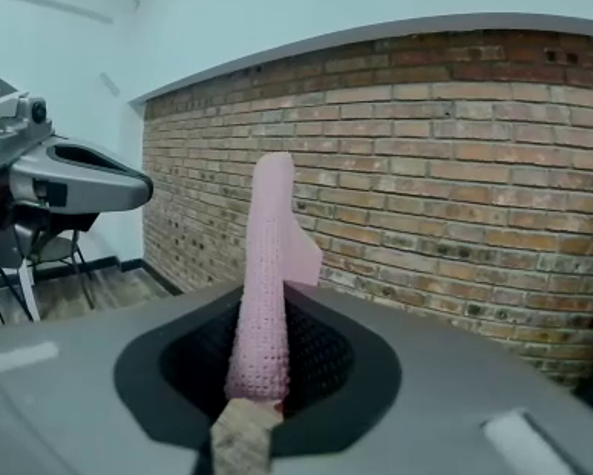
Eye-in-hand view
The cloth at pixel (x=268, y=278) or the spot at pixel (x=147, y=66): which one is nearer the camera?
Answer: The cloth at pixel (x=268, y=278), it seems.
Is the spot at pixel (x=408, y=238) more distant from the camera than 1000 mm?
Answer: no
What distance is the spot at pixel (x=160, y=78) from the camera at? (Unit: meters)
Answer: Its depth is about 1.012 m.
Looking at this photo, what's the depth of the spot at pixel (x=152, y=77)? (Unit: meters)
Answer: That's 1.058 m.
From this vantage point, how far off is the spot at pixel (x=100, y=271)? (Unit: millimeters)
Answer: Somewhere near 1629 mm.
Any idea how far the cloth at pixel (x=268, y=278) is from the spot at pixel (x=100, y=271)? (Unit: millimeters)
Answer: 2266 mm
